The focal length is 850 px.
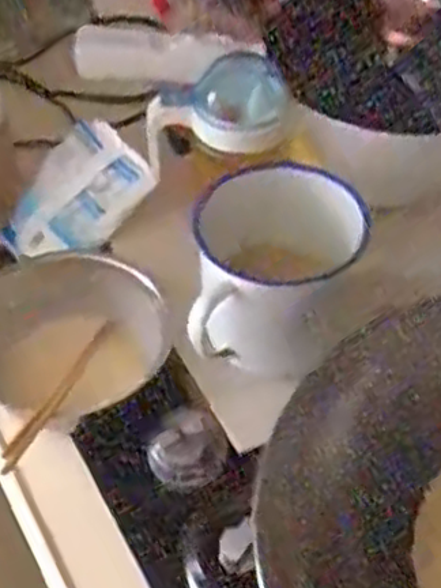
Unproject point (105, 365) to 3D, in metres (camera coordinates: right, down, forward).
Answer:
(-0.101, 0.064, 0.751)

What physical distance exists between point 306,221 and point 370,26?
167 mm

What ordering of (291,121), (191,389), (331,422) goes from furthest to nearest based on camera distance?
(291,121), (191,389), (331,422)

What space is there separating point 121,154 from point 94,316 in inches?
5.63

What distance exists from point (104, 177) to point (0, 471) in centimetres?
31.3

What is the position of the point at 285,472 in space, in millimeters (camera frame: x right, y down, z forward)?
(43, 117, 547)

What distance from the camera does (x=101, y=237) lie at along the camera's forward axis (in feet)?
2.551

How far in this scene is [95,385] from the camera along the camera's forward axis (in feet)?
2.470

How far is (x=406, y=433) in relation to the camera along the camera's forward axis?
0.553 meters

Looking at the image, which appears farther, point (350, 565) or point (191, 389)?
point (191, 389)

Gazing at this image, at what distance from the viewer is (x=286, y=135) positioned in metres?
0.732

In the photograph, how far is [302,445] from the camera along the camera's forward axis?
0.543 meters

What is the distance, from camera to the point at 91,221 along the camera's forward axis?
0.770 meters

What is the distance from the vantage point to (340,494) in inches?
21.77

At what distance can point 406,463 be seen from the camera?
0.556 meters

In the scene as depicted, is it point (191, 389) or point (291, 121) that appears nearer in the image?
point (191, 389)

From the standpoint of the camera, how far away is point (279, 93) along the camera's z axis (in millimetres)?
711

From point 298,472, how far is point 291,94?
0.323 metres

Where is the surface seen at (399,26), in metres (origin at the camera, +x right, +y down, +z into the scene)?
(0.144, -0.210, 0.726)

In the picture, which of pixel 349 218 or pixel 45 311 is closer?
pixel 349 218

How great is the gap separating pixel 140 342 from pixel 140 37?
0.859 feet

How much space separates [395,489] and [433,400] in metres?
0.064

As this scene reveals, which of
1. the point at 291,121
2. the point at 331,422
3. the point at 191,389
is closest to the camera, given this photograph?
the point at 331,422
